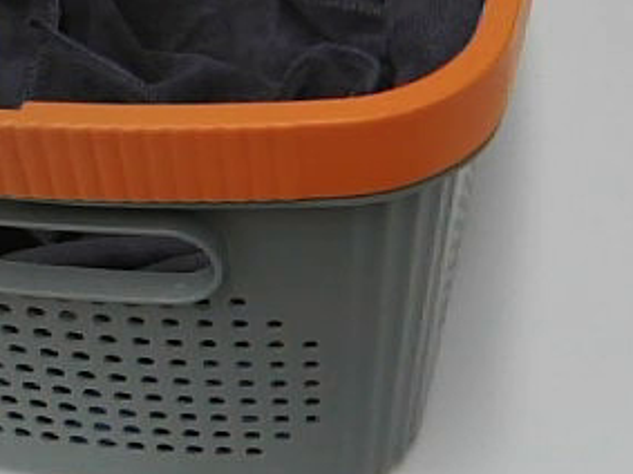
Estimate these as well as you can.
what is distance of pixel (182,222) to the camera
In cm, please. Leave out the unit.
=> 28.2
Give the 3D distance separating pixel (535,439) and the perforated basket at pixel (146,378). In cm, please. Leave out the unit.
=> 16.2
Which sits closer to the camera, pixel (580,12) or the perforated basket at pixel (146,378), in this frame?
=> perforated basket at pixel (146,378)
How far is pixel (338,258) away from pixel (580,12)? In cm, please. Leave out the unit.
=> 37.6
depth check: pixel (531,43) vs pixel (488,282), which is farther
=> pixel (531,43)
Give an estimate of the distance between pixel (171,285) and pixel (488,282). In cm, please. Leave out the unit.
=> 20.9
